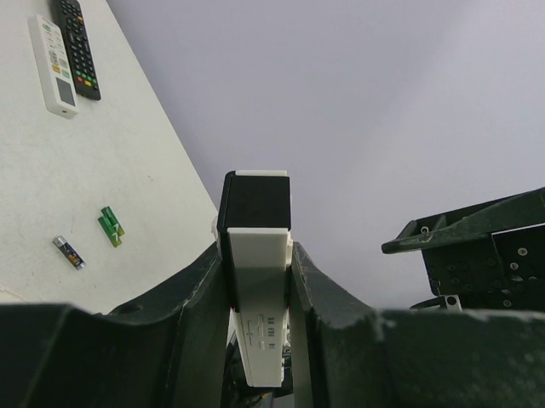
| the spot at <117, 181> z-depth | 49.4 centimeters. |
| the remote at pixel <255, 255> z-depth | 11.0 centimeters. |
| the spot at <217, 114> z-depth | 74.2 centimeters. |
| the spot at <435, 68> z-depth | 65.9 centimeters. |
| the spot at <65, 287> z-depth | 35.1 centimeters. |
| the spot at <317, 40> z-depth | 67.4 centimeters. |
